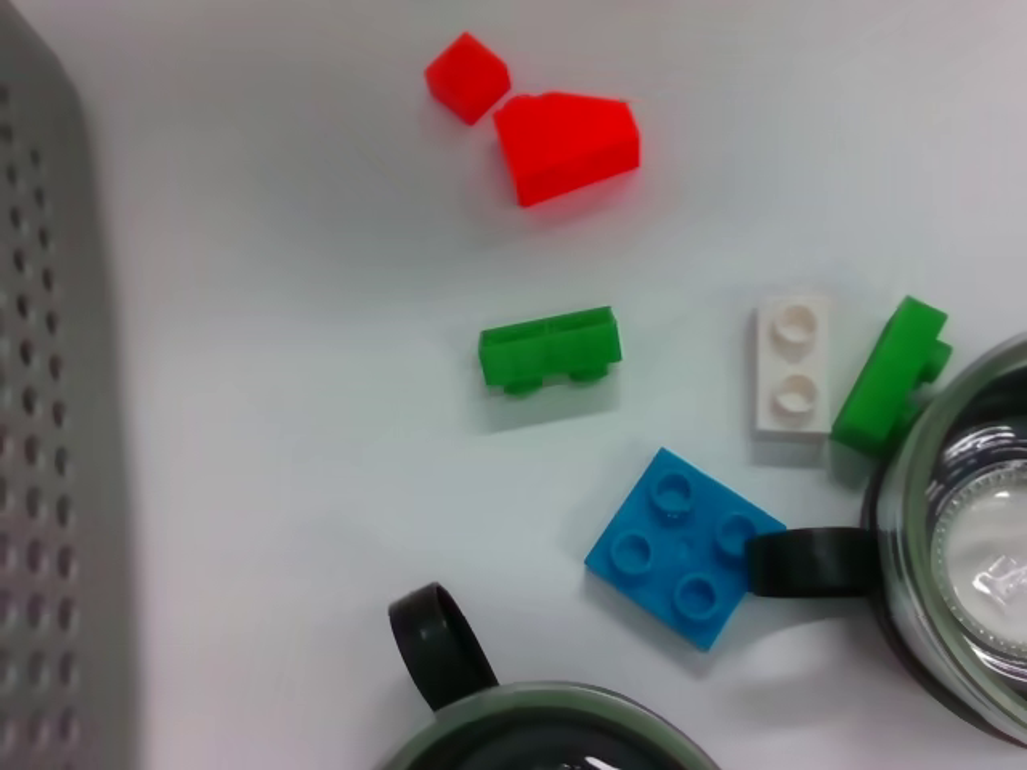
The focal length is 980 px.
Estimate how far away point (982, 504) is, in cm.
20.8
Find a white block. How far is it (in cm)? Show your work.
Position in the image: (795, 366)
Endpoints: (791, 295), (791, 437)
Size in pixels = 437 - 295 = 142 px
Physical size: about 3.3 cm
Depth = focal length * physical size / size in pixels = 980 * 3.3 / 142 = 22.8 cm
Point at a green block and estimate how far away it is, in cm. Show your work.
Position in the image: (551, 348)
Endpoints: (481, 366), (618, 340)
Size in pixels = sqrt((618 - 481)^2 + (366 - 340)^2) = 139 px
Physical size: about 3.1 cm
Depth = focal length * physical size / size in pixels = 980 * 3.1 / 139 = 21.9 cm
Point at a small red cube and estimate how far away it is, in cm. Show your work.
Position in the image: (469, 77)
Endpoints: (441, 52), (493, 104)
Size in pixels = sqrt((493 - 441)^2 + (104 - 52)^2) = 74 px
Physical size: about 1.9 cm
Depth = focal length * physical size / size in pixels = 980 * 1.9 / 74 = 25.2 cm
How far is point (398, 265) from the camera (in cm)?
24.2
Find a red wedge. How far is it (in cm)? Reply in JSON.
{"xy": [568, 146], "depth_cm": 23.3}
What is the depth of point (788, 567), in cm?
17.9
